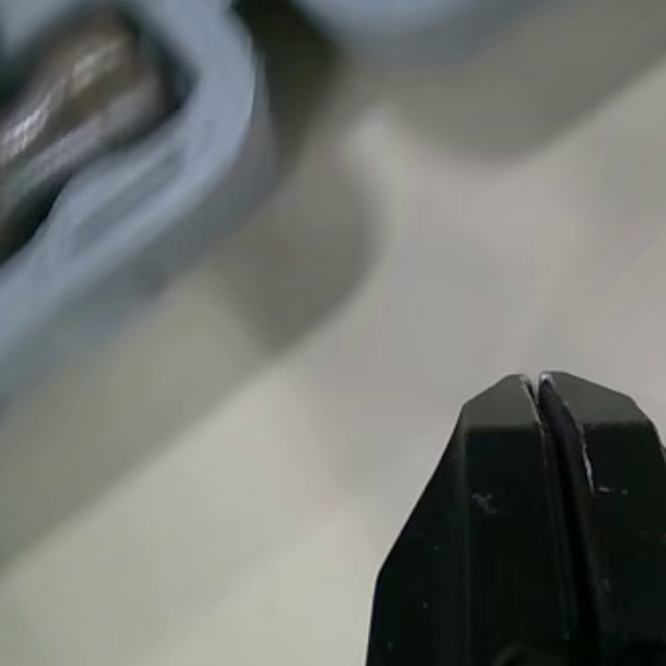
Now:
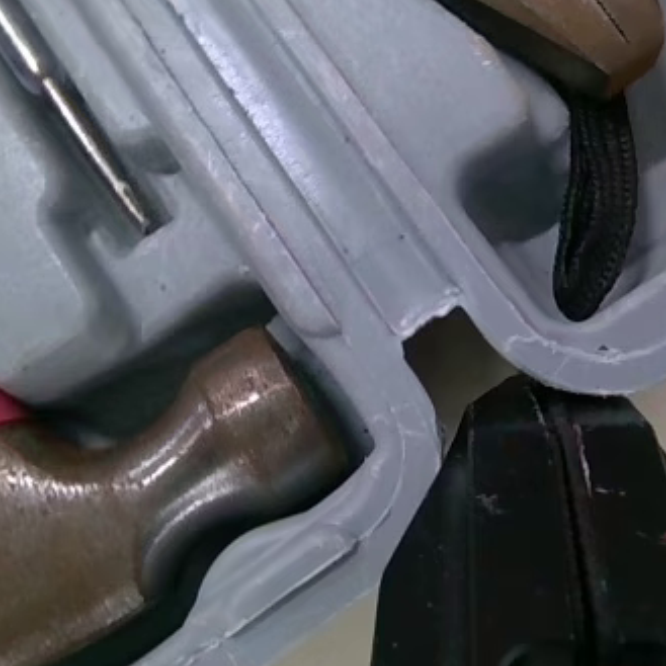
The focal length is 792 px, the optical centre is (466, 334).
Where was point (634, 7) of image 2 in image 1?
out of view
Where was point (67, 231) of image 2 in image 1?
out of view
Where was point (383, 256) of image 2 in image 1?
out of view
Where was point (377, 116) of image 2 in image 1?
out of view
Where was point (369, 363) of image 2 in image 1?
[192, 20]
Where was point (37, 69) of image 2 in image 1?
out of view
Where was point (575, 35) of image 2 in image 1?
out of view
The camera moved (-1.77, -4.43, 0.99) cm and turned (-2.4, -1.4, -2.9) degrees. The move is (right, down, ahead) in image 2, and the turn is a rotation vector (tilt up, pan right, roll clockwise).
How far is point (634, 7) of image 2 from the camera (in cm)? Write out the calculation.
In image 1: out of view, so can't triangulate
Depth ≈ 8.6 cm
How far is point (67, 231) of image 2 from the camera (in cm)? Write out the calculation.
In image 1: out of view, so can't triangulate
Depth ≈ 8.9 cm
